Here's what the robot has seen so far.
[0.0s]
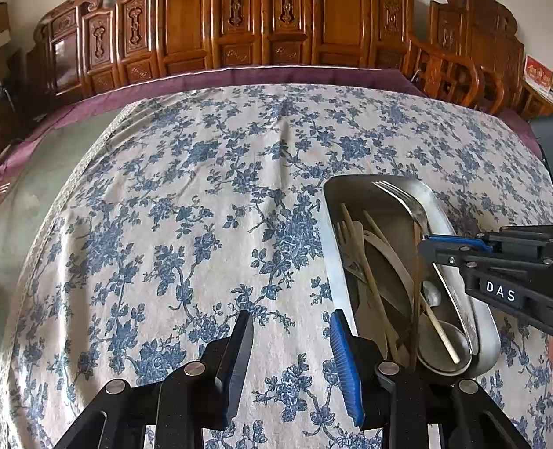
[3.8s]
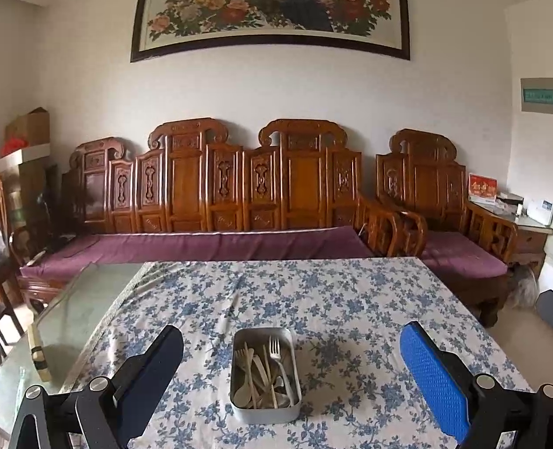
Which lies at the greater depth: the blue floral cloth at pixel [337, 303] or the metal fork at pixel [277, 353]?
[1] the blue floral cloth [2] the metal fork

1

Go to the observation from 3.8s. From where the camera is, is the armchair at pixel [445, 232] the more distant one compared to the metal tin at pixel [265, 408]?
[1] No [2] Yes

2

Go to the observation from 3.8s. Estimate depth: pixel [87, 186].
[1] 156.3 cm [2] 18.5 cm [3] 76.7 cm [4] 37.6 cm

1

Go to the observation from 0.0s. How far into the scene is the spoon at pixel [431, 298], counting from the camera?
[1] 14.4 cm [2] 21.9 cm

2

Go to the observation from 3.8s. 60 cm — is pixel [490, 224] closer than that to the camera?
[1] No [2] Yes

1

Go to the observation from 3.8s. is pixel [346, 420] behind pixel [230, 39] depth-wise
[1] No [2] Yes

1

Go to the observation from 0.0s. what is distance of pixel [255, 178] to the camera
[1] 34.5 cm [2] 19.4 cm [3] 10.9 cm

1

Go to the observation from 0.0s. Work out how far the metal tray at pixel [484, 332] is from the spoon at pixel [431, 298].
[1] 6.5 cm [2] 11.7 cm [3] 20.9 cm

1

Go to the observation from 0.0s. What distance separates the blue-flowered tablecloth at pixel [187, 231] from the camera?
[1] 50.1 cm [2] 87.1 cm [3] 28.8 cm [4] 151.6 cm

3

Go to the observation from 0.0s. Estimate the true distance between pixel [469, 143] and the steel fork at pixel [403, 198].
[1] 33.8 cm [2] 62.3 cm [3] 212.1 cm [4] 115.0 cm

1

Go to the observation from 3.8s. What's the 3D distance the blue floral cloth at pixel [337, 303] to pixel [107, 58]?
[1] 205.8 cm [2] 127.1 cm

1

